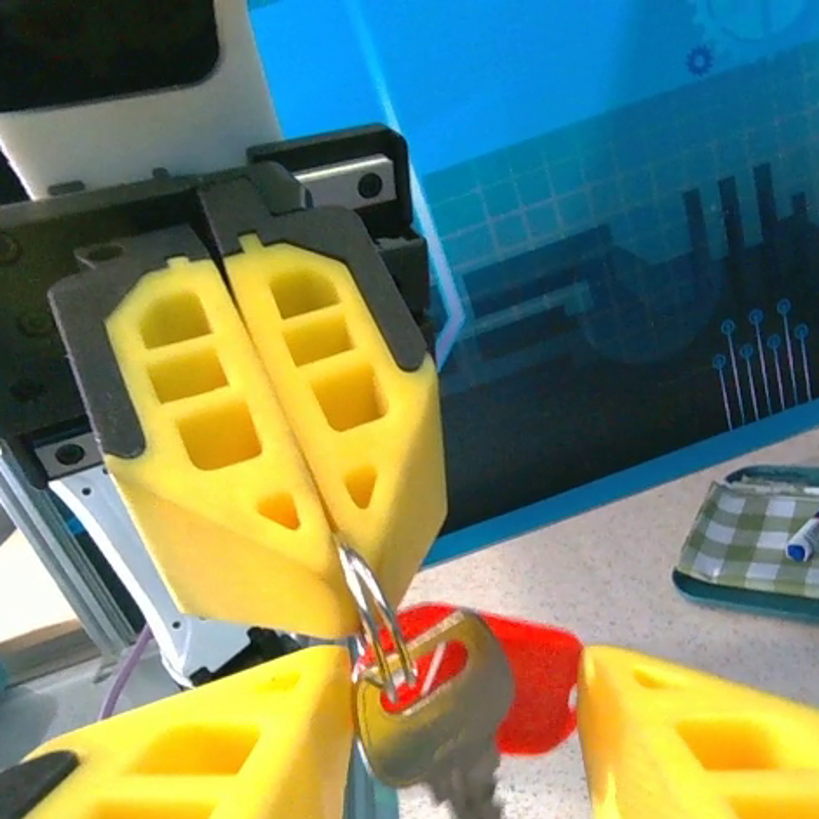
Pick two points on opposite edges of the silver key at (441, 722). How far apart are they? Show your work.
Actual size ≈ 1.9 cm
Edges: (356, 721), (498, 723)
Size in pixels = sqrt((498 - 356)^2 + (723 - 721)^2) = 142 px
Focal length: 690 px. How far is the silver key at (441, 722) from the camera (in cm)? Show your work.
Distance from the camera = focal length * actual size / size in pixels = 690 * 1.9 / 142 = 9.2 cm
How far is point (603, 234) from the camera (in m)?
0.763
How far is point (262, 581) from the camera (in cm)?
9.4
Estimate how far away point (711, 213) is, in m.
0.774
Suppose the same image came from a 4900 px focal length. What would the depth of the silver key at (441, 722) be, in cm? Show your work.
Distance from the camera = focal length * actual size / size in pixels = 4900 * 1.9 / 142 = 65.6 cm
